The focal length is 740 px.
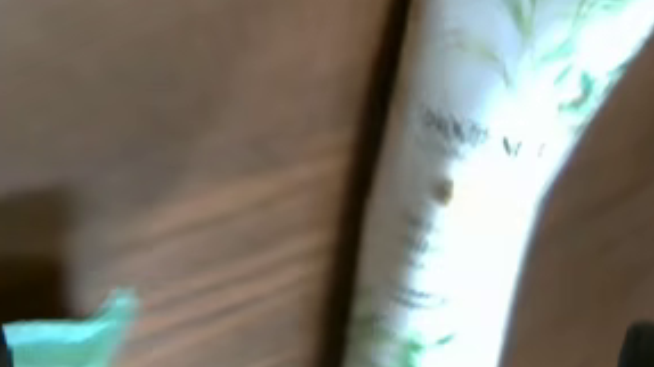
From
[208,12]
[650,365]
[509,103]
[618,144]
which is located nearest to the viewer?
[650,365]

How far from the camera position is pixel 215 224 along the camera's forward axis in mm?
204

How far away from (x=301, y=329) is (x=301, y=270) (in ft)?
0.071

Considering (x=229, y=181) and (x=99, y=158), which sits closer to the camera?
(x=99, y=158)

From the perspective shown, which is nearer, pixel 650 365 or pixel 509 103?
pixel 650 365

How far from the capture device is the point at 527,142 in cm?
20.6

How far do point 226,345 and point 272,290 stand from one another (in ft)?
0.068

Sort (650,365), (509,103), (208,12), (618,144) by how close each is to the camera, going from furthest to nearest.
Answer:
(618,144) → (509,103) → (208,12) → (650,365)

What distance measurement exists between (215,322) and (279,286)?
2.2 cm

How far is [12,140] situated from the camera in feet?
0.541

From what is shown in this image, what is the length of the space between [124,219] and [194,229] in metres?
0.020

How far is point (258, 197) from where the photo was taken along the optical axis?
0.208 meters

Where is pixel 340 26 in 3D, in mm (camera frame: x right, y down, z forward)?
(4, -43, 200)

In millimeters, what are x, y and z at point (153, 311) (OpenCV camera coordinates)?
(-47, 34, 205)

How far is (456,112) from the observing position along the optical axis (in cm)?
20.4

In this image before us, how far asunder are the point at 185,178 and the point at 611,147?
17.6 centimetres

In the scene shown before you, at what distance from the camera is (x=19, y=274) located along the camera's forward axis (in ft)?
0.588

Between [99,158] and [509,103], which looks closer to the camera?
[99,158]

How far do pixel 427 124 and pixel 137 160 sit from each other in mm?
80

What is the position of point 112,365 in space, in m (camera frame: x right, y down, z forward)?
(-0.058, 0.049, 0.205)

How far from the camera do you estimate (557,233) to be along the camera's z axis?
292mm

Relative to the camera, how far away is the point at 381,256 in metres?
0.227

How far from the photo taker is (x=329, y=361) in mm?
250
